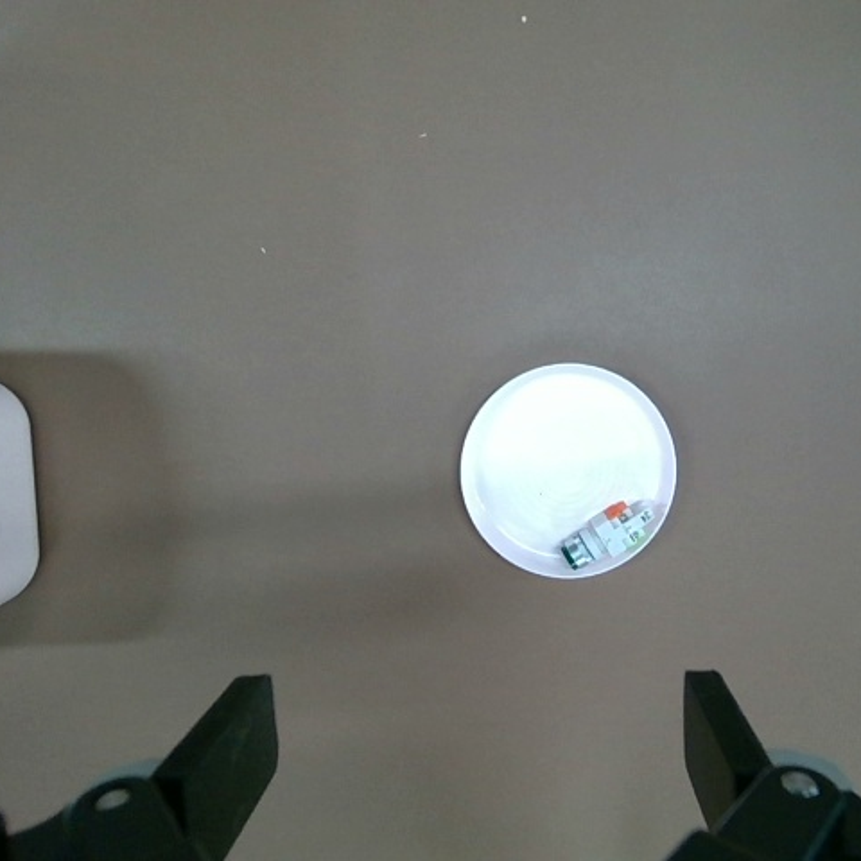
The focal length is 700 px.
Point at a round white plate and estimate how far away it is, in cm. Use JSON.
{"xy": [539, 447], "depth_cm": 60.8}
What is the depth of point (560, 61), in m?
0.587
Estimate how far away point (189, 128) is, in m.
0.586
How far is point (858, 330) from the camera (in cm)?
60.7
